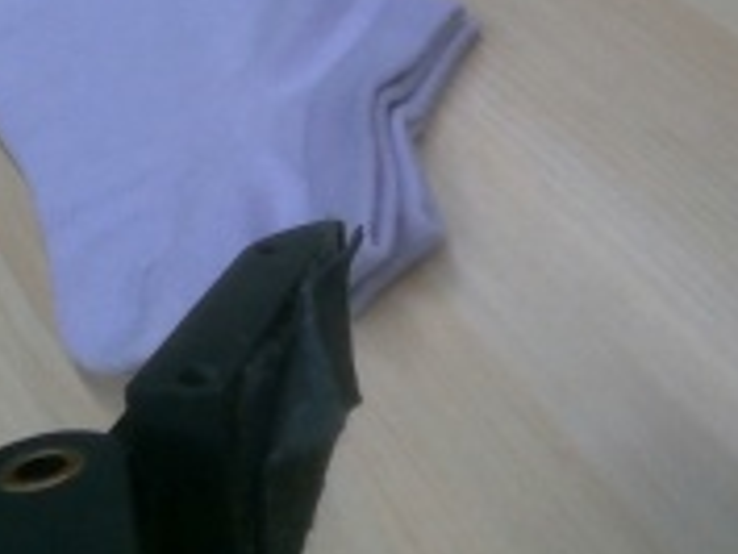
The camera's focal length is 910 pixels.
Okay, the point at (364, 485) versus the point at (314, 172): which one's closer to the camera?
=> the point at (364, 485)
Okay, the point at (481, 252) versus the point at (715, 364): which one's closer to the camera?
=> the point at (715, 364)
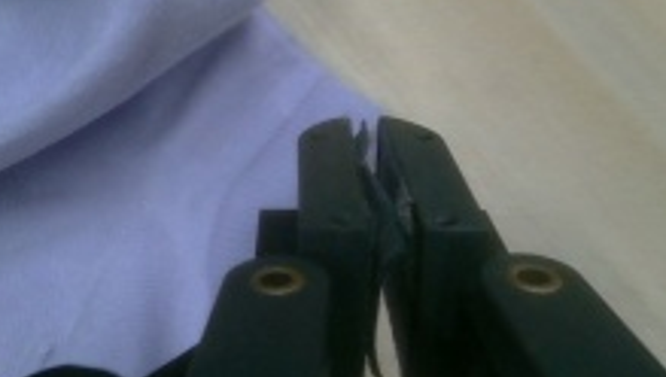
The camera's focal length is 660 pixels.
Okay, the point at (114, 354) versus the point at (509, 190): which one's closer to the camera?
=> the point at (114, 354)
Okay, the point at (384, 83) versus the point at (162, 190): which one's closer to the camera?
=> the point at (162, 190)
